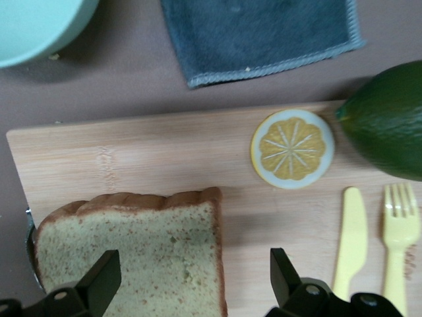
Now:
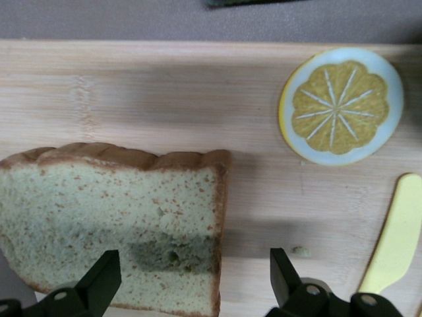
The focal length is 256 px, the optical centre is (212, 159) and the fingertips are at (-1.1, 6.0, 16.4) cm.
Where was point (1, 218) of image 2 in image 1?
[46, 262]
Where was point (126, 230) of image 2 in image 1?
[148, 257]
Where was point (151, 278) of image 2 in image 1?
[170, 295]
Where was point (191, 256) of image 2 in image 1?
[200, 271]
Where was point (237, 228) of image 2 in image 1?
[232, 245]
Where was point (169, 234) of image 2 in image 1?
[182, 256]
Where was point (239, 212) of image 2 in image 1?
[233, 232]
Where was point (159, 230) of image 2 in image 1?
[173, 254]
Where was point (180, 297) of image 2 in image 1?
[195, 308]
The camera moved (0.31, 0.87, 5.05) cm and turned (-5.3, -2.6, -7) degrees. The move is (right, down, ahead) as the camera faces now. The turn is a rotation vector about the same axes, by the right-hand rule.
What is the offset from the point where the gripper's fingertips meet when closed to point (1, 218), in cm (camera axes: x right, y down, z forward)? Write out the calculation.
Match in image 1: (46, 262)
Lens distortion: small
Corrected for the turn = (46, 262) rotated by (5.3, 2.6, 7) degrees = (57, 214)
Parallax in x = 57 − 1 = 56 px
Pixels from centre = 57 − 212 = -155 px
Depth = (focal length × move right − pixels from centre × move ahead) / parallax = (256 × 0.31 − (-155) × 5.05) / 56 = (79.36 − (-782.75)) / 56 = 862.11 / 56 = 15.4 cm
Right of the camera = (x − centre x) × depth / focal length = (1 − 212) × 15.4 / 256 = -12.7 cm
Down from the camera = (y − centre y) × depth / focal length = (218 − 159) × 15.4 / 256 = 3.5 cm
Offset = (right, down, depth) − fingertips = (-12.7, 3.5, 15.4) − (-1.1, 6.0, 16.4) = (-11.6, -2.5, -1.0) cm
If I closed now, would that point be between the fingertips? no
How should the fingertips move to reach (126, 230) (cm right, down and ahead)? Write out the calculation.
Match in image 1: (148, 257)
Lens distortion: small
Corrected for the turn = (148, 257) rotated by (5.3, 2.6, 7) degrees = (152, 222)
Parallax in x = 152 − 126 = 26 px
Pixels from centre = 152 − 212 = -60 px
Depth = (focal length × move right − pixels from centre × move ahead) / parallax = (256 × 0.31 − (-60) × 5.05) / 26 = (79.36 − (-303)) / 26 = 382.36 / 26 = 14.7 cm
Right of the camera = (x − centre x) × depth / focal length = (126 − 212) × 14.7 / 256 = -4.9 cm
Down from the camera = (y − centre y) × depth / focal length = (230 − 159) × 14.7 / 256 = 4.1 cm
Offset = (right, down, depth) − fingertips = (-4.9, 4.1, 14.7) − (-1.1, 6.0, 16.4) = (-3.8, -1.9, -1.7) cm
If I closed now, would that point be between the fingertips? no
